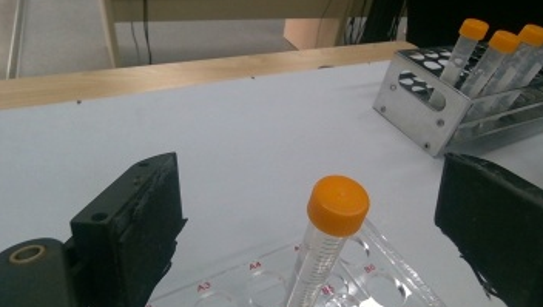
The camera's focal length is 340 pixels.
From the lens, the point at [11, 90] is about 37.8cm away.
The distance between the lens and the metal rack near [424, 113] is 35.1cm.
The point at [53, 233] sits 22.6cm from the camera.
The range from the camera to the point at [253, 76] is 43.5cm.
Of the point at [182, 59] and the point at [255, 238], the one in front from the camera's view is the point at [255, 238].
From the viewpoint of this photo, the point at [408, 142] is 36.9cm away.
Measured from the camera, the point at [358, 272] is 15.5cm away.
